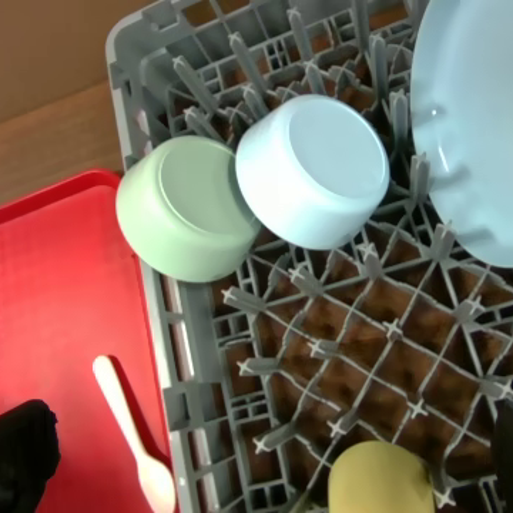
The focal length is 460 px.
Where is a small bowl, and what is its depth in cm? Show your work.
Pixel: (190, 227)
Edges: (159, 146), (210, 280)
Apparent size = √((210 - 159)² + (280 - 146)²) = 143 px
True size ≈ 10.6 cm
Depth = focal length × true size / apparent size = 460 × 10.6 / 143 = 34.1 cm
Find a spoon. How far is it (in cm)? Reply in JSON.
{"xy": [156, 478], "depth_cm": 40.0}
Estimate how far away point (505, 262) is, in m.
0.29
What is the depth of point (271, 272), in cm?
39.9
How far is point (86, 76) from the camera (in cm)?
52.0
